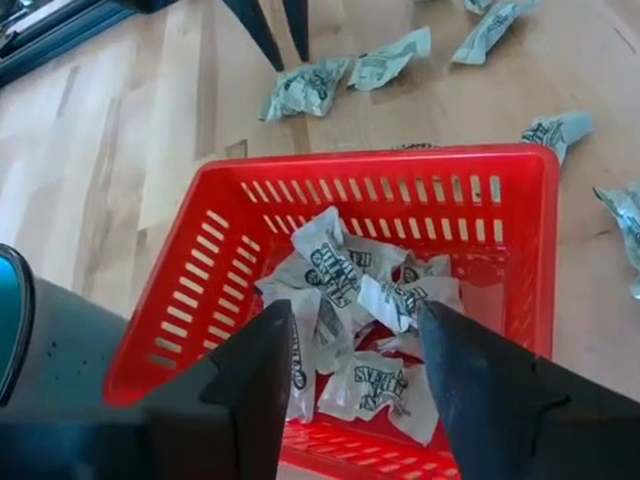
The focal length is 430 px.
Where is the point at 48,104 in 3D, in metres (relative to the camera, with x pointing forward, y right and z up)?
(0.453, -0.288, 0.143)

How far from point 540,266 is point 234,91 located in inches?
10.68

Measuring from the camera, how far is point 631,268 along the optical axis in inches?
6.46

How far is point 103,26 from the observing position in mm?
491

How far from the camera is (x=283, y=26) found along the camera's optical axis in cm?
34.4

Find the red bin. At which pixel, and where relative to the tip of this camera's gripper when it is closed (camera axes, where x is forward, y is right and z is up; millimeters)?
(515,168), offset (38, 57, 44)

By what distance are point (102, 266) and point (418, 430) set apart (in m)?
0.233

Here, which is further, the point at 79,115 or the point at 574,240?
the point at 79,115

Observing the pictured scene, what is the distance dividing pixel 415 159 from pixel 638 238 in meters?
0.088

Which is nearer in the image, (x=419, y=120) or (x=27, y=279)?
(x=27, y=279)

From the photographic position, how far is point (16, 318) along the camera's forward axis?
18.7 centimetres

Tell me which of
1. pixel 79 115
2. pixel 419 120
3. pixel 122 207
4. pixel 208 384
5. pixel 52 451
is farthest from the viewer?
pixel 79 115

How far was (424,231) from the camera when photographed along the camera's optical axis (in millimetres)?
190

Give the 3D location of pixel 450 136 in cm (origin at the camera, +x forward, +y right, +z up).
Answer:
(22.9, 6.9, 5.5)

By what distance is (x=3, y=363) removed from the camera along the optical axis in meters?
0.201

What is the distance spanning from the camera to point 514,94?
0.743ft

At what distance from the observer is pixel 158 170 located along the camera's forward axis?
31.8 cm

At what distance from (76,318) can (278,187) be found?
9.9cm
